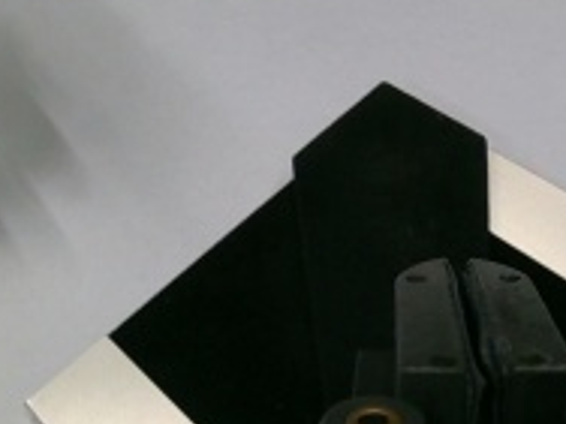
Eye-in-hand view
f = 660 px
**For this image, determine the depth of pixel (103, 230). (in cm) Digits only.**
24.0

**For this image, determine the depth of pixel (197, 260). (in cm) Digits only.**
21.9

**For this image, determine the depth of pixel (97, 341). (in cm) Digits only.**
21.2

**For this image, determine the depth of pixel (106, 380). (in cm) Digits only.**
20.2

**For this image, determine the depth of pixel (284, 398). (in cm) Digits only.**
18.2

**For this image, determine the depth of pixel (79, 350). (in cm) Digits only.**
21.2

